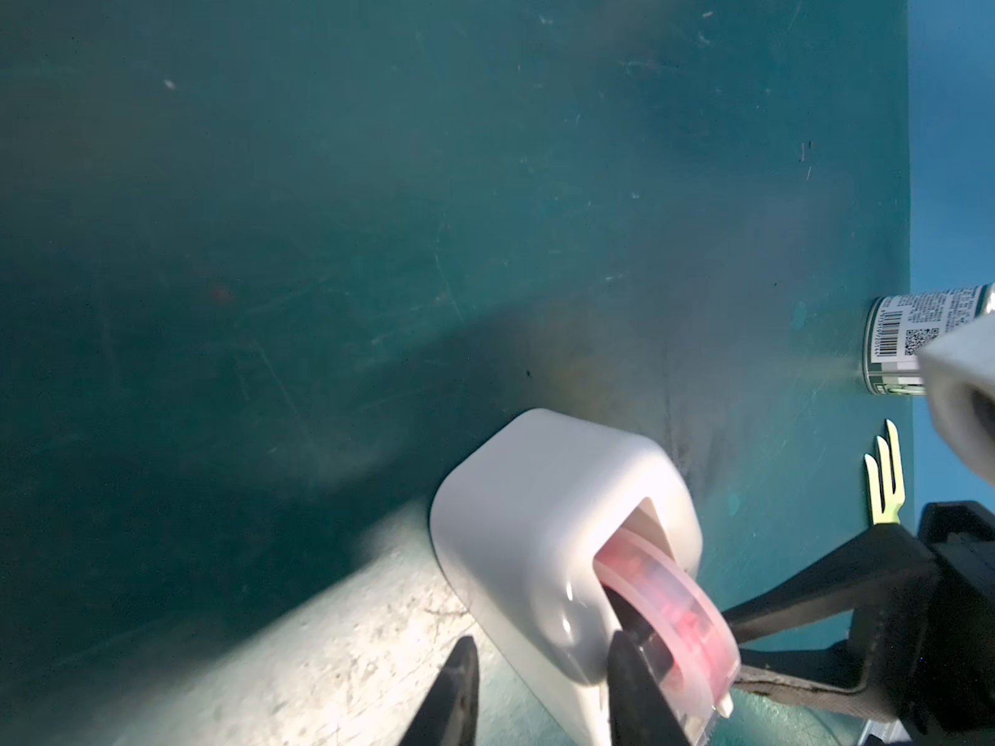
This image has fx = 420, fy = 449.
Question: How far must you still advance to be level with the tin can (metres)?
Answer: About 0.225 m

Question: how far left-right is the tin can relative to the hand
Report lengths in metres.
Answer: Right 0.263 m

